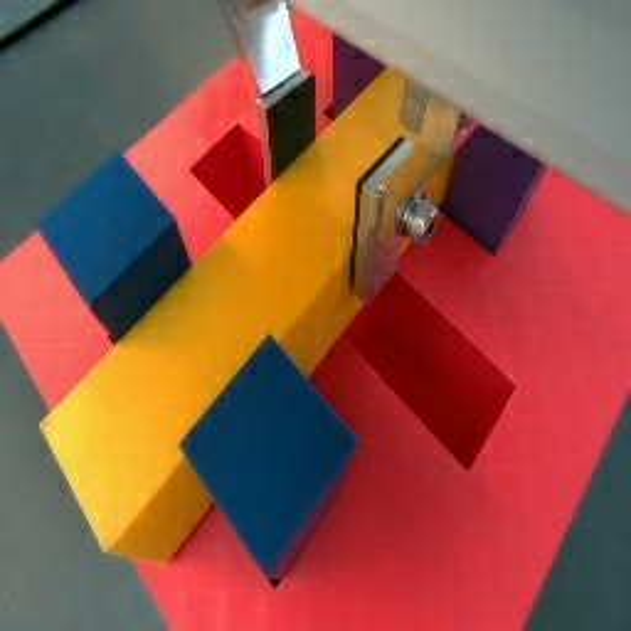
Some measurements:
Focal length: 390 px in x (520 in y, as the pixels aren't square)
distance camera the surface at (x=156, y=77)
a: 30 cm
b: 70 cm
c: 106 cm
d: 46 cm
a

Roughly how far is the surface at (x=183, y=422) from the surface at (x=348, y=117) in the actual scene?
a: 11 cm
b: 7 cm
a

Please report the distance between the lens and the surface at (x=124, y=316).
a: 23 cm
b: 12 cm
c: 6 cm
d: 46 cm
b

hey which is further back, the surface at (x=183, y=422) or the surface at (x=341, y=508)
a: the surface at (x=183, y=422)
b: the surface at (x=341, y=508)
b

